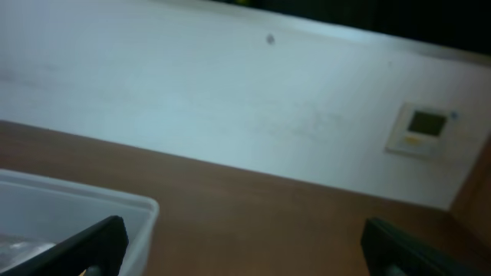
What is the length of the display at (421, 128) at its widest or tallest, whichever is longer?
About 3.0 inches, I think.
The display at (421, 128): how wide?
Around 2.1 inches across.
